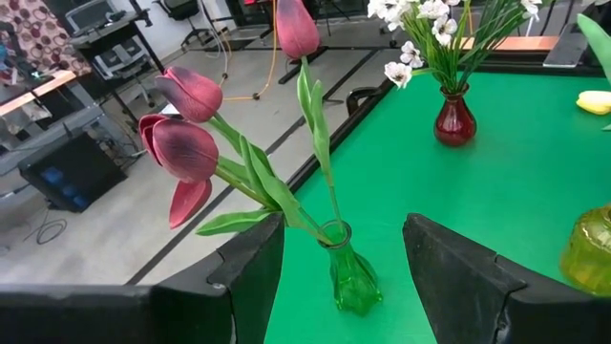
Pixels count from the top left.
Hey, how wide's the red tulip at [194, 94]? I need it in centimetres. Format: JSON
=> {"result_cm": 2.9}
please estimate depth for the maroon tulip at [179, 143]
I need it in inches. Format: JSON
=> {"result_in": 6.1}
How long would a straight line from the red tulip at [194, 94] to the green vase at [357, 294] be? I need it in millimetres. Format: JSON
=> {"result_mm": 272}
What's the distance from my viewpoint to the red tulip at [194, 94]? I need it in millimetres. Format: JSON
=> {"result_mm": 214}
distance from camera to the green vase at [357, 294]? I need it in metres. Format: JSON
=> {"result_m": 0.351}
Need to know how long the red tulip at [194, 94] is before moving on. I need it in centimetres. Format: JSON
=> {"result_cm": 4.2}
